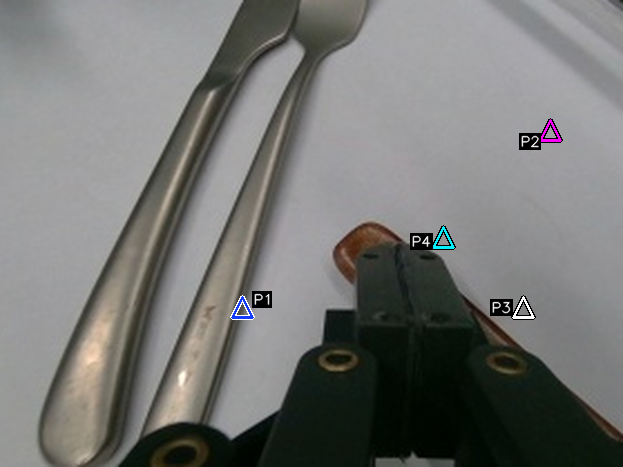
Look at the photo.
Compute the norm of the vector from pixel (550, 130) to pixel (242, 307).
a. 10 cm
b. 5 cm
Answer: a
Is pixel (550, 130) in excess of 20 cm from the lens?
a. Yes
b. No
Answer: b
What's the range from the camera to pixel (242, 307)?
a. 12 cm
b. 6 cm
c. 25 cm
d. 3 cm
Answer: a
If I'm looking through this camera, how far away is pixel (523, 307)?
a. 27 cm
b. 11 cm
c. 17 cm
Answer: b
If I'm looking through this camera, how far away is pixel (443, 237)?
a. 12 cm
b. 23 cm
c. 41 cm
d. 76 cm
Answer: a
